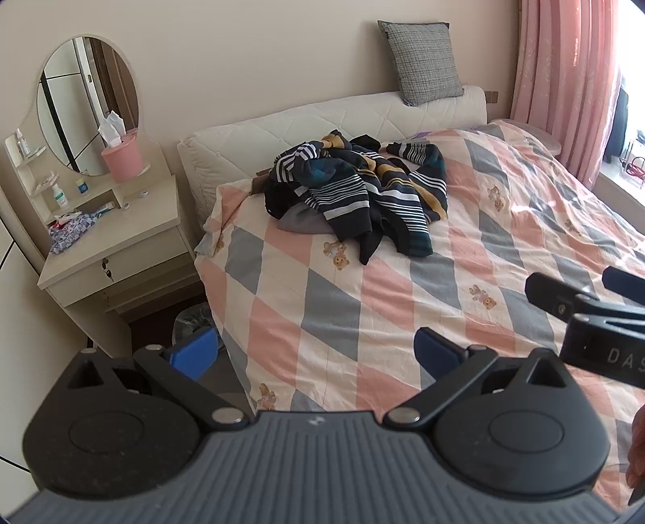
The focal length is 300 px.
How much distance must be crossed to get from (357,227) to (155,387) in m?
0.593

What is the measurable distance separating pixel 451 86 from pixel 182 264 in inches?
55.44

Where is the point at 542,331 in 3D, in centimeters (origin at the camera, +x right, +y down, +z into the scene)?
(51.3, 16.6, 52.4)

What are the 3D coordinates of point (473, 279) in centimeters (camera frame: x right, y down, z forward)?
(38.2, 5.1, 65.8)

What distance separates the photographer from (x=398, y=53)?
37.82 inches

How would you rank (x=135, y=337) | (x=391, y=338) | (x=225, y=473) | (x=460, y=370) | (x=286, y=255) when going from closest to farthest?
1. (x=225, y=473)
2. (x=460, y=370)
3. (x=391, y=338)
4. (x=286, y=255)
5. (x=135, y=337)

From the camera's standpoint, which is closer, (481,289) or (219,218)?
(481,289)

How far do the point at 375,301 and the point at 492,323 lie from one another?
0.895 feet

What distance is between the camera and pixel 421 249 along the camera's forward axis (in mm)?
670

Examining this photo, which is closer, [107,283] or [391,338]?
[391,338]

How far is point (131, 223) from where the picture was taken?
32.44 inches

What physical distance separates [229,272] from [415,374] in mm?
495

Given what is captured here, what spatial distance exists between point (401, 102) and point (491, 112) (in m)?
0.897

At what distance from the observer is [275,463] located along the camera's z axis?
0.152ft

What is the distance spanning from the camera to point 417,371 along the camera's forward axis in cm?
50.7

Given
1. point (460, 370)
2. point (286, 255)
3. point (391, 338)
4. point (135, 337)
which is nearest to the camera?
point (460, 370)

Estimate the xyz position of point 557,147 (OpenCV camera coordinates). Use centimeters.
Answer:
(139.2, -64.0, 121.8)

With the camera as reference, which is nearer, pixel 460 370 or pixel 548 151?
pixel 460 370

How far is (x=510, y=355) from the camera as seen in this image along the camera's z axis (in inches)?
20.27

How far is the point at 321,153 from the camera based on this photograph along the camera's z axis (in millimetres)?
615

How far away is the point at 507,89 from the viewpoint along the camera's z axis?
1.420 m

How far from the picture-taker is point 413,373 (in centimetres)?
50.5

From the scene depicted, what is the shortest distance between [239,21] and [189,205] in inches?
28.06
